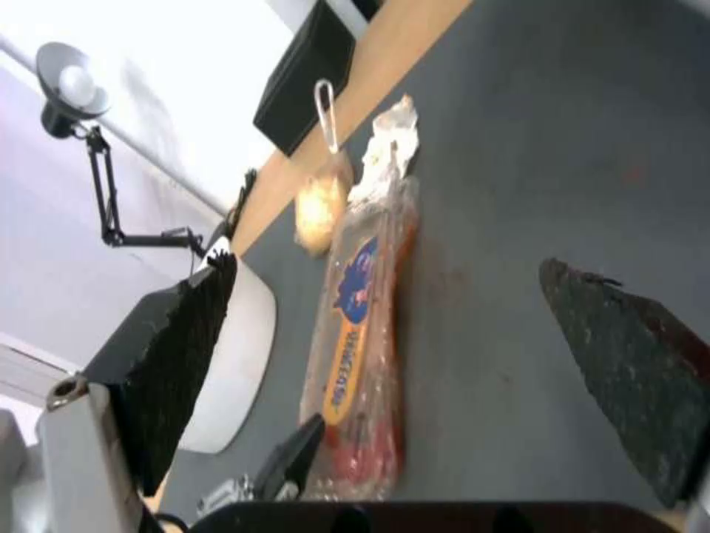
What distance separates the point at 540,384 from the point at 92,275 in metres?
1.104

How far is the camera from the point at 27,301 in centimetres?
87.3

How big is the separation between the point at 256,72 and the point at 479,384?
77.6cm

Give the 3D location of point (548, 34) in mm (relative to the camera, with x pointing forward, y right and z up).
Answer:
(294, 158, 144)

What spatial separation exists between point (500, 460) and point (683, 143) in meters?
0.161

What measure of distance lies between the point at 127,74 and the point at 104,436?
1019 mm

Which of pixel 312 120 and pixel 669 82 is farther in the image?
pixel 312 120

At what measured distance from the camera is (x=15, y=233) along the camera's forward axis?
0.863 metres

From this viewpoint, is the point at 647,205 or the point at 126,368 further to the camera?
the point at 647,205

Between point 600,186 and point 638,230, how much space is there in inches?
1.31

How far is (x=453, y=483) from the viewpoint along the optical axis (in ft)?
0.724

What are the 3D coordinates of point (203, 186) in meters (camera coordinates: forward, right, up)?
(1.087, -0.467, 0.185)

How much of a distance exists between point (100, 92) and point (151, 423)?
2.992 ft

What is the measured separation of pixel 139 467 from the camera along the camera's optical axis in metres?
0.074

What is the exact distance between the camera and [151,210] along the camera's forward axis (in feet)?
3.458

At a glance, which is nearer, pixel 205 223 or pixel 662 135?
pixel 662 135

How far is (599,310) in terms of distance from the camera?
0.312ft

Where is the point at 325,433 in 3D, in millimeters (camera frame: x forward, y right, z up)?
(263, -23, -91)

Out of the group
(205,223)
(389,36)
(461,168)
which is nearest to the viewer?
(461,168)

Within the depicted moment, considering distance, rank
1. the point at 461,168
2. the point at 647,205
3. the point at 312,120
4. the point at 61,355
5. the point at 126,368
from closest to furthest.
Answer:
the point at 126,368 → the point at 647,205 → the point at 461,168 → the point at 312,120 → the point at 61,355

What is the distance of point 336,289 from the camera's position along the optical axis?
0.327 metres

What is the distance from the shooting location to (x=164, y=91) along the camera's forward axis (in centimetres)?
88.5

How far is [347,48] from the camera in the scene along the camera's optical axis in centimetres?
69.1
